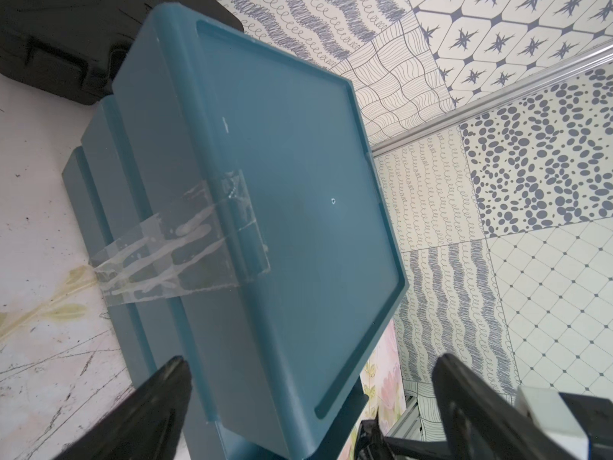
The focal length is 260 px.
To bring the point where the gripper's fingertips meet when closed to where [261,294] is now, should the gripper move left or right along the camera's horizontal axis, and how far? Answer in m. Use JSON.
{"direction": "left", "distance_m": 0.024}

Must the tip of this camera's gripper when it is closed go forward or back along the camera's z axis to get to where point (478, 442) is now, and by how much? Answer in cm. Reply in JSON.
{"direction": "back", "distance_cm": 1.8}

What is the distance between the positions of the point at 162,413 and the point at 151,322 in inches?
5.07

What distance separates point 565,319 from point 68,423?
33.39 inches

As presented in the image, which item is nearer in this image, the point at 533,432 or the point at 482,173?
the point at 533,432

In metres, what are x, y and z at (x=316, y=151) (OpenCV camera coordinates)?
(0.007, -0.052, 0.180)

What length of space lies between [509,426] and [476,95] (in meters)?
0.833

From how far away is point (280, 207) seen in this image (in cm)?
14.3

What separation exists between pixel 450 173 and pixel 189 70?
79.9 centimetres

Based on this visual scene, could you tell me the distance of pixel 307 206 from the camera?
161 millimetres

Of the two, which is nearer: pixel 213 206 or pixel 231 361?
pixel 213 206

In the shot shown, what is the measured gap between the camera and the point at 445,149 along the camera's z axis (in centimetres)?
76.3

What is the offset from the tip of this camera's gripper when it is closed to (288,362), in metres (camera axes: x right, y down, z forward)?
(-0.011, 0.011, 0.030)

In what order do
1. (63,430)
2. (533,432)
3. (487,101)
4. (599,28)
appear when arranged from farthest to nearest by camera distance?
1. (487,101)
2. (599,28)
3. (63,430)
4. (533,432)

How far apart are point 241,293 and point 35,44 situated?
26.2 centimetres

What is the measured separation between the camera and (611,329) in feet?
1.694

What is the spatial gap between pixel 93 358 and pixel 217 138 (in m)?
0.249

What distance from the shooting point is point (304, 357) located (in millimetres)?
134

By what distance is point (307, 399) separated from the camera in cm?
13.0

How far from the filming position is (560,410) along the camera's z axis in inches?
5.66

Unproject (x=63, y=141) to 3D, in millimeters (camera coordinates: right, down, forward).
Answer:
(-235, -81, 254)

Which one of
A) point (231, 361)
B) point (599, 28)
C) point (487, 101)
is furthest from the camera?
point (487, 101)

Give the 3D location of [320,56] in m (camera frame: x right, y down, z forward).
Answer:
(0.028, -0.327, 0.511)

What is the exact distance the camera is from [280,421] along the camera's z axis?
0.414ft

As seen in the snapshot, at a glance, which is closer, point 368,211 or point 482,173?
point 368,211

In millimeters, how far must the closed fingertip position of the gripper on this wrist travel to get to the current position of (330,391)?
63

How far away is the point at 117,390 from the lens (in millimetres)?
251
